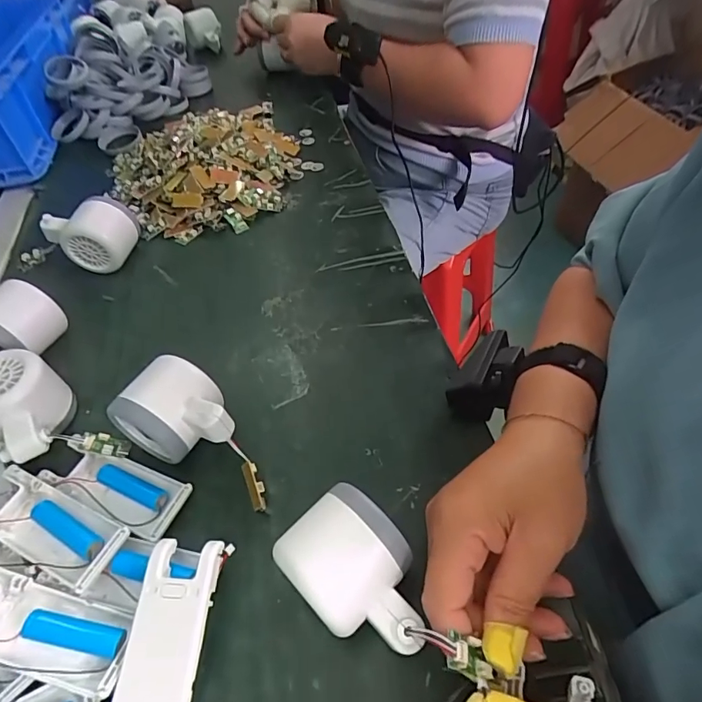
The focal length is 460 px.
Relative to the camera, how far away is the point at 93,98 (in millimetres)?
627

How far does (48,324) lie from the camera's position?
38.0 cm

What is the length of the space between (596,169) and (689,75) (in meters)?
0.52

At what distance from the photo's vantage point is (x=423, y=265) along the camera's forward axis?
0.76 meters

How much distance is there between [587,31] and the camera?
5.494ft

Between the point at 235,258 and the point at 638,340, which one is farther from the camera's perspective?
the point at 235,258

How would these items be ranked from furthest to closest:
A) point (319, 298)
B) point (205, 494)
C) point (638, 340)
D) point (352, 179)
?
point (352, 179) > point (319, 298) > point (205, 494) > point (638, 340)

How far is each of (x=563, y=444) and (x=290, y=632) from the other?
18.1 centimetres

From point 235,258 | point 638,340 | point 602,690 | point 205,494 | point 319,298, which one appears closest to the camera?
point 602,690

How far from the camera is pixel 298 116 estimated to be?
654mm

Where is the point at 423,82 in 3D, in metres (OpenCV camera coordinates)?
(0.098, -0.361, 0.617)

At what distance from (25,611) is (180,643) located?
3.77 inches

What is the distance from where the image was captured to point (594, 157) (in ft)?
3.82

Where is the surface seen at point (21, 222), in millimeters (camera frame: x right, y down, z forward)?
(-383, -149, 534)

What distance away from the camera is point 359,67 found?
0.63m

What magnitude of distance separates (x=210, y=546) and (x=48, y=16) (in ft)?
2.70

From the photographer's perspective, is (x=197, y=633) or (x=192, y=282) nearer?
(x=197, y=633)

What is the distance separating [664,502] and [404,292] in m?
0.25

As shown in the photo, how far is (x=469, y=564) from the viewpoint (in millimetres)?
217

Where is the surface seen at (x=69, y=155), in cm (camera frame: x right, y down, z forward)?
(-38.4, -26.7, 62.5)

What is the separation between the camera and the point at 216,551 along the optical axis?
0.26m

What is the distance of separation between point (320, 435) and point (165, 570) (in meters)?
0.13

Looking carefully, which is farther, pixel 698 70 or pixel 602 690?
pixel 698 70
